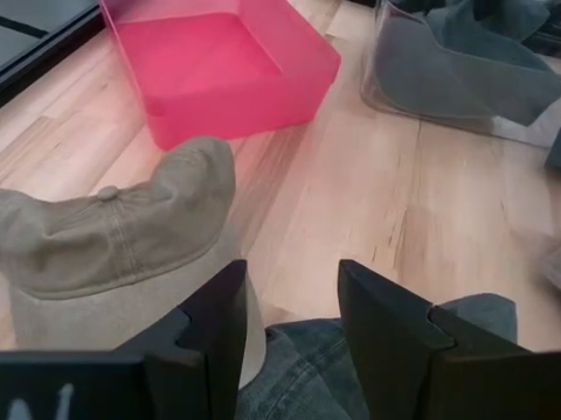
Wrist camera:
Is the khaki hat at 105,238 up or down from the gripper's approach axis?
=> down
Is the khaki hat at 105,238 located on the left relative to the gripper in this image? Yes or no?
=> yes
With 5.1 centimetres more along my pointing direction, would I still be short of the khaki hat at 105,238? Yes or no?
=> yes
